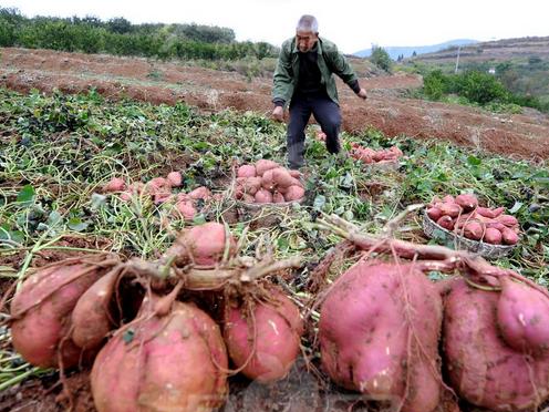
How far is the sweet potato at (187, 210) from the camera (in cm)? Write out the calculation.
Endpoints: (176, 210), (196, 210)
Real size ≈ 15.1 cm
Size in pixels = 196 − 176 = 20 px
Focal length ≈ 420 px
Depth = focal length × real size ÷ size in pixels = 420 × 15.1 ÷ 20 = 317.1 cm
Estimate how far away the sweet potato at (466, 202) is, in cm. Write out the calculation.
Endpoints: (455, 202), (478, 202)
Real size ≈ 17.7 cm
Size in pixels = 478 − 455 = 23 px
Depth = focal length × real size ÷ size in pixels = 420 × 17.7 ÷ 23 = 323.2 cm
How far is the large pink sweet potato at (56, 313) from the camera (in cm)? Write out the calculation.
Endpoints: (56, 264), (56, 366)
Real size ≈ 31.5 cm
Size in pixels = 366 − 264 = 102 px
Depth = focal length × real size ÷ size in pixels = 420 × 31.5 ÷ 102 = 129.7 cm
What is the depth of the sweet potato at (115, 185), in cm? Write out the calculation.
Endpoints: (102, 187), (125, 184)
Real size ≈ 18.9 cm
Size in pixels = √((125 − 102)² + (187 − 184)²) = 23 px
Depth = focal length × real size ÷ size in pixels = 420 × 18.9 ÷ 23 = 345.1 cm
